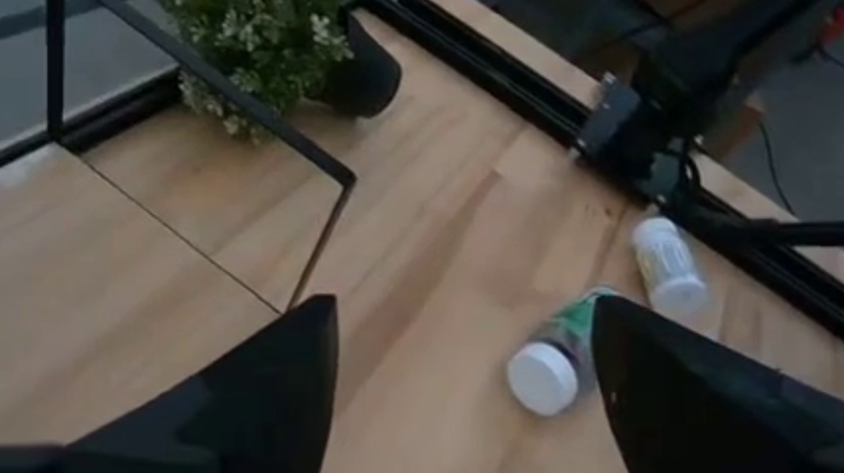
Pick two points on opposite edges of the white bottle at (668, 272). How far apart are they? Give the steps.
Physical size ≈ 5.0 cm
Endpoints: (645, 283), (695, 260)
Size in the image = √((695 - 645)² + (283 - 260)²) = 55 px
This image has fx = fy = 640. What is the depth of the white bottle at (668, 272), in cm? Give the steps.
Distance = focal length · physical size / size in the image = 640 · 5.0 / 55 = 58.2 cm
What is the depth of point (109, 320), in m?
0.36
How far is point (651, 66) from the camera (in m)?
0.66
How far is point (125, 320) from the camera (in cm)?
36.3
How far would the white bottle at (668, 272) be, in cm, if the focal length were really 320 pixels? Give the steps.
Distance = focal length · physical size / size in the image = 320 · 5.0 / 55 = 29.1 cm
